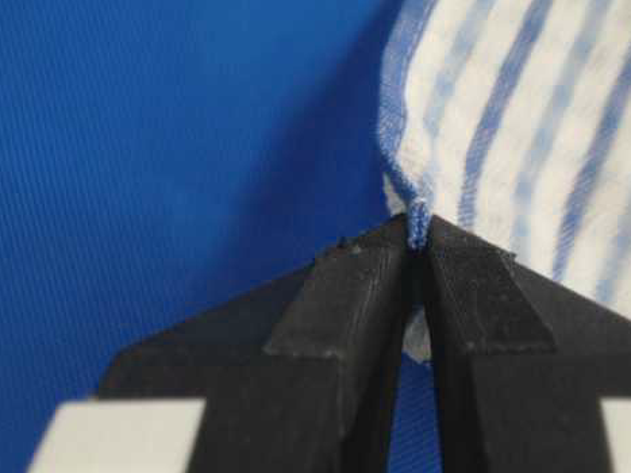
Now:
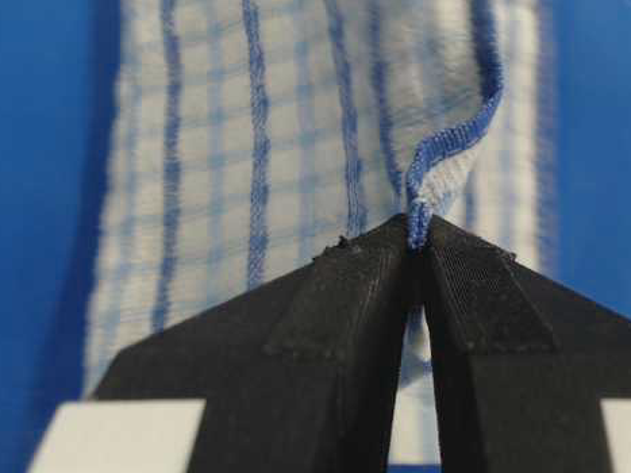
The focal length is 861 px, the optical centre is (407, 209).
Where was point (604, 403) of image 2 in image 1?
on the gripper
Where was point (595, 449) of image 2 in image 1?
on the gripper
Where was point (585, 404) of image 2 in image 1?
on the gripper
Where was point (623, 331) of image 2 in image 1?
on the gripper
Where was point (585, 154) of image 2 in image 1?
out of view
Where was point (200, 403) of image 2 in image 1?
on the gripper
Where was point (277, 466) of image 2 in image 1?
on the gripper
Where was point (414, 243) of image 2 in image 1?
on the gripper
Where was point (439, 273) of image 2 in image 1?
on the gripper
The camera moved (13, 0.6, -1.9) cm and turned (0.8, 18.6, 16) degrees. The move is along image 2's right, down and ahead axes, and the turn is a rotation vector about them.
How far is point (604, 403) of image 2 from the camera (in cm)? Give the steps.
Match in image 1: it moves with the camera, so can't triangulate
Depth by eye: about 8.4 cm
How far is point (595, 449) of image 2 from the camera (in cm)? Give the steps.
Match in image 1: it moves with the camera, so can't triangulate
Depth by eye: about 7.6 cm
